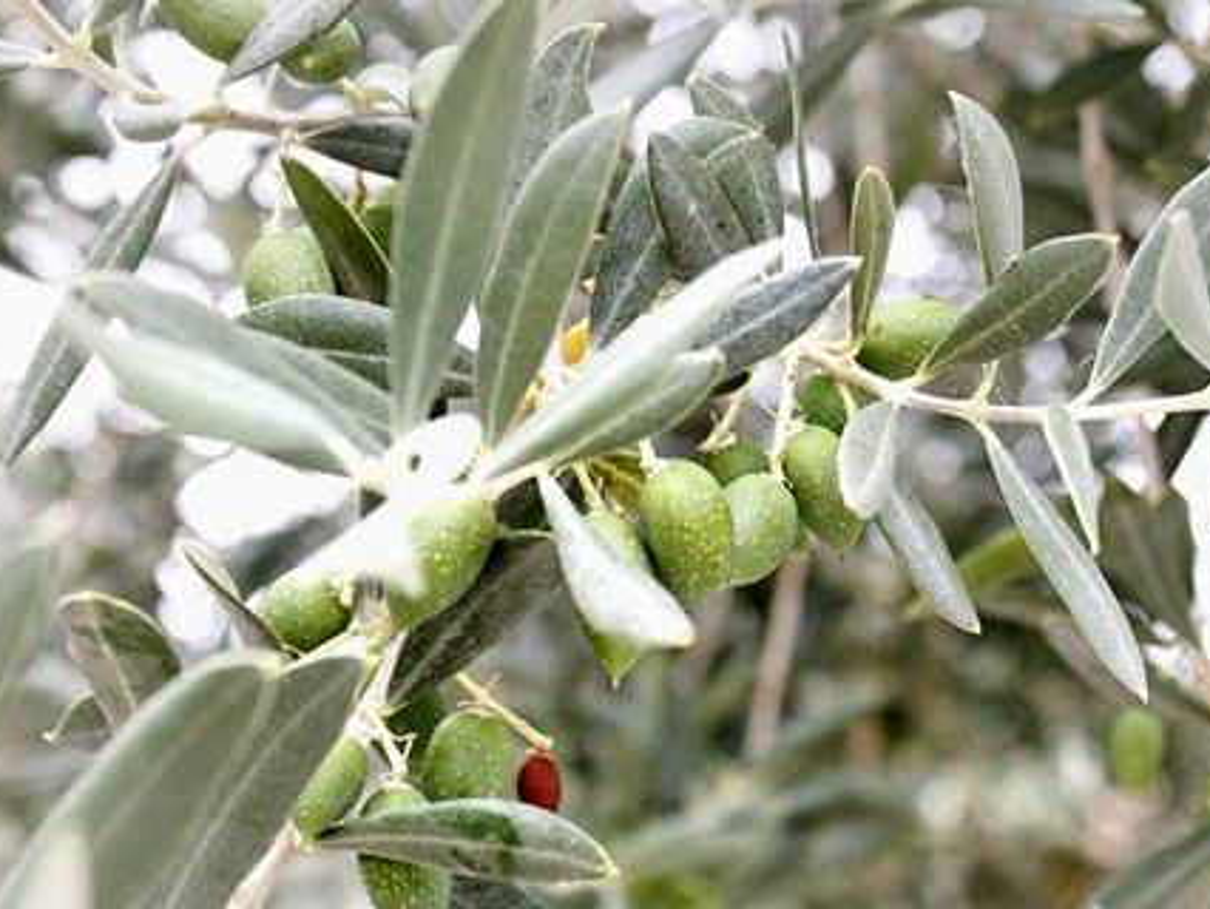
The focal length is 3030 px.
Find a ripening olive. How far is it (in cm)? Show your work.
Position in the image: (685, 529)
Edge pixels: (674, 461), (700, 600)
Span in pixels = √((700 - 674)² + (600 - 461)²) = 141 px
Actual span ≈ 2.1 cm
Depth = focal length · actual span / span in pixels = 3030 · 2.1 / 141 = 45.1 cm
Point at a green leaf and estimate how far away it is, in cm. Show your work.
Position in the image: (541, 262)
Edge pixels: (487, 436), (606, 112)
Span in pixels = √((606 - 487)² + (436 - 112)²) = 345 px
Actual span ≈ 4.8 cm
Depth = focal length · actual span / span in pixels = 3030 · 4.8 / 345 = 42.2 cm
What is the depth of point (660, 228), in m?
0.481
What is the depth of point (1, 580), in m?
0.349
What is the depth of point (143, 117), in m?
0.494
